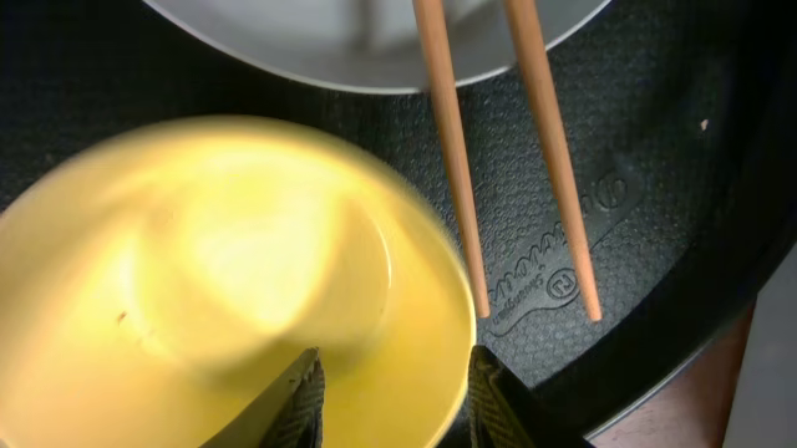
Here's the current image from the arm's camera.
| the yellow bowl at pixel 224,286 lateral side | left |
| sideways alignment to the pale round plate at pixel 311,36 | left: 25 mm |
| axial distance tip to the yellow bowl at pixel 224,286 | 47 mm |
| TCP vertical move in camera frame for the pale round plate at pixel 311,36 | up |
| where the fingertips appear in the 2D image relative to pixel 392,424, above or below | above |
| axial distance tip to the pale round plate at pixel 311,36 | 62 mm |
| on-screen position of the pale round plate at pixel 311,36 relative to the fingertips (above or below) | above |
